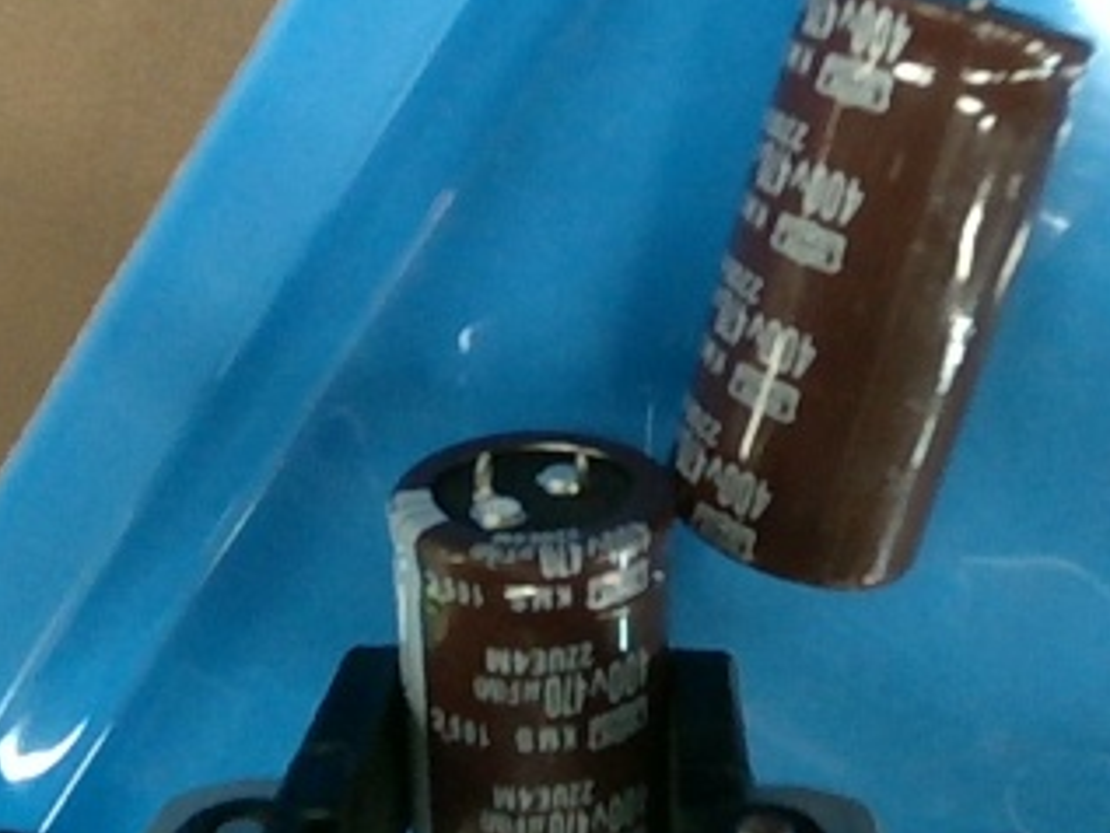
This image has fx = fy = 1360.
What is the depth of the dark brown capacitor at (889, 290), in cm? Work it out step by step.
Physical size ≈ 2.7 cm
Opposite edges: (734, 236), (989, 325)
Size in the image = √((989 - 734)² + (325 - 236)²) = 270 px
Depth = focal length × physical size / size in the image = 1360 × 2.7 / 270 = 13.6 cm
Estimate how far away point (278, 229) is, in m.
0.13
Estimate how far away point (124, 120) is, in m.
0.16
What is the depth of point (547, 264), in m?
0.16
